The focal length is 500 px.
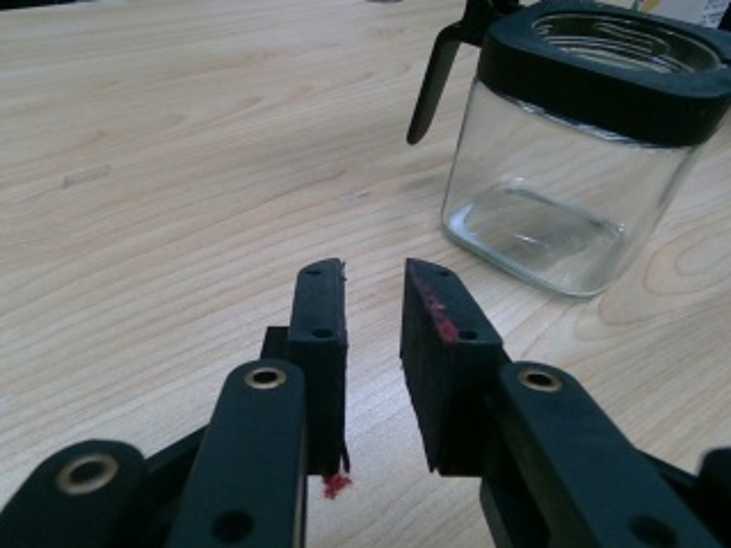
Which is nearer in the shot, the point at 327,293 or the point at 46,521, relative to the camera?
the point at 46,521

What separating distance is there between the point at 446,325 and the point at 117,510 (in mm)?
53

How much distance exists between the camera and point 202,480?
0.170 ft

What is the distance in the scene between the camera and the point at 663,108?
8.12 inches

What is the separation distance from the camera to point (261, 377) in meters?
0.073

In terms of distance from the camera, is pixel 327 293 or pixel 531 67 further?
pixel 531 67

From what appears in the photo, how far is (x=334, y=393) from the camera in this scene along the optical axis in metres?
0.080

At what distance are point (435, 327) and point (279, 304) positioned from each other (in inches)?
7.20

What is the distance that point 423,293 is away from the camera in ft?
0.310

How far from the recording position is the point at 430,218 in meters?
0.332

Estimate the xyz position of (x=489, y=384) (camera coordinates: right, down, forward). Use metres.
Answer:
(0.019, 0.017, 0.077)

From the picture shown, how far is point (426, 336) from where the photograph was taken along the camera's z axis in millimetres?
89

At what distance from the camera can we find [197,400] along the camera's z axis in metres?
0.208

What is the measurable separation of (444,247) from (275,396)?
0.252m

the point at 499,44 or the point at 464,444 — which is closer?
the point at 464,444

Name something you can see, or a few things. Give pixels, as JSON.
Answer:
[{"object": "jar", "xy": [572, 172]}]

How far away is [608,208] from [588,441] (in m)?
0.215

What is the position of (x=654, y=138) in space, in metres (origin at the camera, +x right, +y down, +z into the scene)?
(0.120, -0.057, 0.216)
